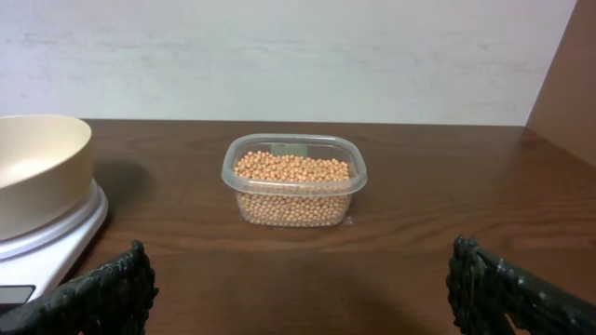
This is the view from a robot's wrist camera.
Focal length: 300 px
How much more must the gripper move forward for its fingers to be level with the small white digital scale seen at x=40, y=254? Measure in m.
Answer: 0.143 m.
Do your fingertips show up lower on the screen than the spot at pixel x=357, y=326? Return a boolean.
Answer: False.
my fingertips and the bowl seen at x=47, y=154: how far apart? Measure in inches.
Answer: 15.2 in.
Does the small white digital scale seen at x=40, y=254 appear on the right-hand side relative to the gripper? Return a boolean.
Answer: False
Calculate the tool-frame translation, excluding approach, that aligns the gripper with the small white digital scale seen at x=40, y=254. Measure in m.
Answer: 0.235 m left; 0.117 m down.
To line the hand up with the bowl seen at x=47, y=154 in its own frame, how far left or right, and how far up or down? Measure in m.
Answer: 0.289 m left; 0.060 m down.
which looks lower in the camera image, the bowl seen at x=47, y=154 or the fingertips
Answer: The fingertips.
